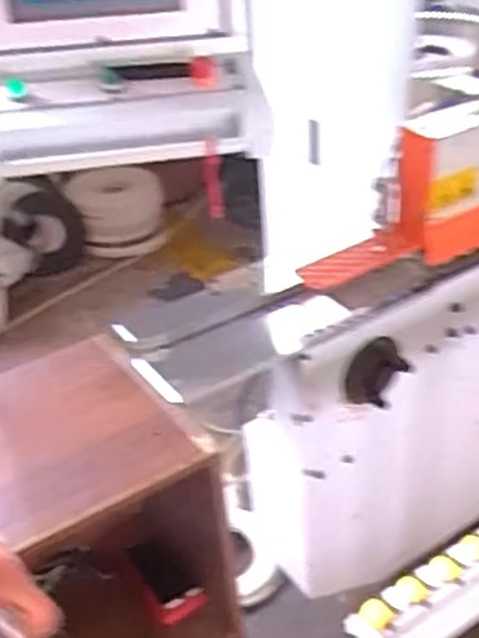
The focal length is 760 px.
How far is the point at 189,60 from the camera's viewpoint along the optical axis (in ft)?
4.155

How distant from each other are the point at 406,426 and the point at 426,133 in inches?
20.03

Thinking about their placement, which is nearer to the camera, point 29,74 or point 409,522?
point 29,74

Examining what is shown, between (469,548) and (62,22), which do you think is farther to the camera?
(62,22)

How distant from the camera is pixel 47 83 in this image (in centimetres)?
121.5

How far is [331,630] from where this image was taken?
1.653 meters

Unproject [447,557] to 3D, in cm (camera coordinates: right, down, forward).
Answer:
(23.0, 26.3, 80.3)

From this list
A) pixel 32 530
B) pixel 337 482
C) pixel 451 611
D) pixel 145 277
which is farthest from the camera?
pixel 145 277

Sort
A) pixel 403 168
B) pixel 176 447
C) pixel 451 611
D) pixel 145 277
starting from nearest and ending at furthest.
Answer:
pixel 451 611
pixel 176 447
pixel 403 168
pixel 145 277

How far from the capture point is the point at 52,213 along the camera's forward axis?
9.460ft

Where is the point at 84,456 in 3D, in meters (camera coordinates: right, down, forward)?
(-0.203, 0.183, 1.005)

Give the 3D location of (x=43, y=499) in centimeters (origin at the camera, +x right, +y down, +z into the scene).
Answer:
(-24.5, 22.8, 95.3)

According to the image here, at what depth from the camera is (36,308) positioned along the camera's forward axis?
2.790m

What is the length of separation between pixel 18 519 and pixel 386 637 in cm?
46.4

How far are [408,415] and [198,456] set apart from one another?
0.533 m

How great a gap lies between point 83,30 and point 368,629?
96.6 centimetres

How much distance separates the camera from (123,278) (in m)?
2.896

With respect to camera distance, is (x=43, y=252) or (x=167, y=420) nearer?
(x=167, y=420)

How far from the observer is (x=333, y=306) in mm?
1278

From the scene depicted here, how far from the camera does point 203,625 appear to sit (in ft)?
4.063

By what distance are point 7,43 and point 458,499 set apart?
1202mm

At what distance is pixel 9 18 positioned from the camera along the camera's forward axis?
1.226 m
